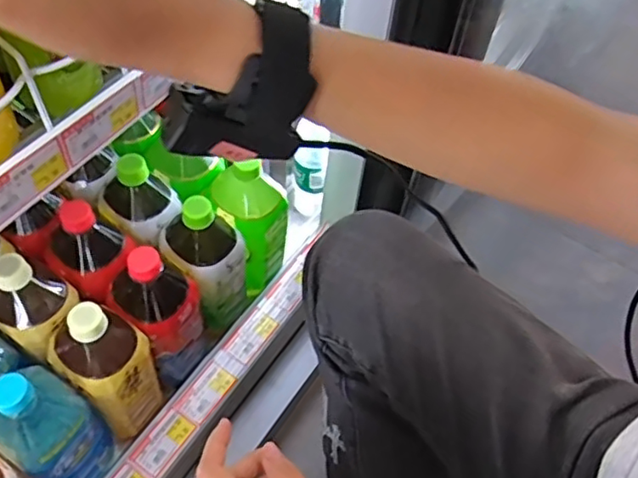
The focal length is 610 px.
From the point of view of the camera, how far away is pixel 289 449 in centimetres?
83.5

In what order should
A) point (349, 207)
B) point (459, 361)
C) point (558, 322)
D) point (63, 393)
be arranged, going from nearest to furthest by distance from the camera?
point (459, 361) → point (63, 393) → point (349, 207) → point (558, 322)

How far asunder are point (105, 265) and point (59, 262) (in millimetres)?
48

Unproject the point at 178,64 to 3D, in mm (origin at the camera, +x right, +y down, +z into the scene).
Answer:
(-59, -74, 255)

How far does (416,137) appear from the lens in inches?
11.72

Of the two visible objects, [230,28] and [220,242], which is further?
[220,242]

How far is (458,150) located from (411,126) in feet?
0.091

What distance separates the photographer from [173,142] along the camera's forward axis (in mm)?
298

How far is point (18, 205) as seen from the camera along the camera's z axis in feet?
1.356

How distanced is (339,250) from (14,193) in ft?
0.881

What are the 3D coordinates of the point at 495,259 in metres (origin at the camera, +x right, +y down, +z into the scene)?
(0.285, 0.032, 0.988)

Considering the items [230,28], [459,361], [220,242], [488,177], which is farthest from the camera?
[220,242]

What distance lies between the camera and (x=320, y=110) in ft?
0.941

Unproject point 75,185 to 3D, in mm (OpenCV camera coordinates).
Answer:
(-281, -62, 697)

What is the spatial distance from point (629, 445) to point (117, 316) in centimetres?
44.8

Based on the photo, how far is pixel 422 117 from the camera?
293 mm

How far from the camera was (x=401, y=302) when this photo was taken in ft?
1.709

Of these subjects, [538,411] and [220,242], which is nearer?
[538,411]

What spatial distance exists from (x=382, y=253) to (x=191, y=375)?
0.327m

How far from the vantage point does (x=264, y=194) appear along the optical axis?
2.305 ft

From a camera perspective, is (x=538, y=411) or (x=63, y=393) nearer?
(x=538, y=411)

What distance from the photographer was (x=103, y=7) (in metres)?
0.227

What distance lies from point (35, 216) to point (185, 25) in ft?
1.603
